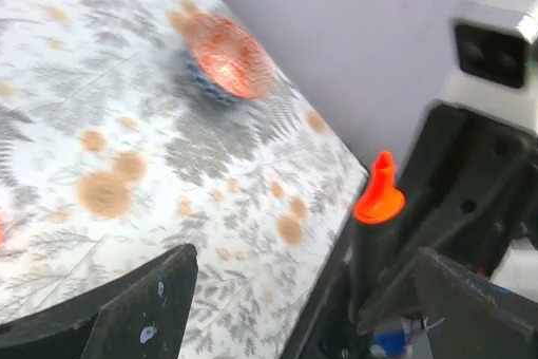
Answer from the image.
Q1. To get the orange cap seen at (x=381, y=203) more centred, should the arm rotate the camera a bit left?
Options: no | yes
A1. no

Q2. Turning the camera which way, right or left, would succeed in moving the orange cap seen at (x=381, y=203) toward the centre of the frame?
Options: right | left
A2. right

